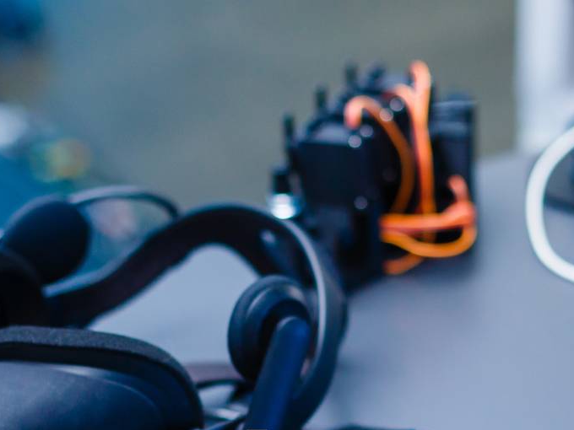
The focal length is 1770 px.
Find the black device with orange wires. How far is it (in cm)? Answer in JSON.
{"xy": [381, 173], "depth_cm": 101.5}
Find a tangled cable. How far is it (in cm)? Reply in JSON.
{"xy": [421, 174], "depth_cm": 102.6}
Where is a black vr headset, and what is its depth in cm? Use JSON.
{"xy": [65, 386], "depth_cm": 80.1}
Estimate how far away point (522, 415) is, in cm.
89.4
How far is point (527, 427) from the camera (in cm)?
88.5
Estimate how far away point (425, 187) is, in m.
1.03
